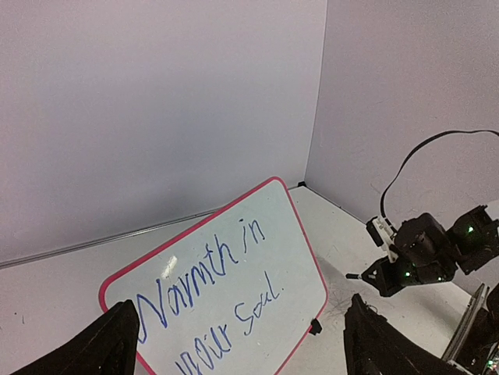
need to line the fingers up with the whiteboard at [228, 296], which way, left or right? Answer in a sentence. To center on the whiteboard at [228, 296], the arm must translate left.
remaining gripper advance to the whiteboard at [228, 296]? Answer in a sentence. The approach-axis offset between the TCP and the whiteboard at [228, 296] is 16.8 centimeters.
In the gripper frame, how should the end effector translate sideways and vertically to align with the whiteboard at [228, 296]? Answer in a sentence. In gripper coordinates, pointing the fingers straight at the whiteboard at [228, 296] calls for a shift of 2.0 centimeters left and 18.7 centimeters down.
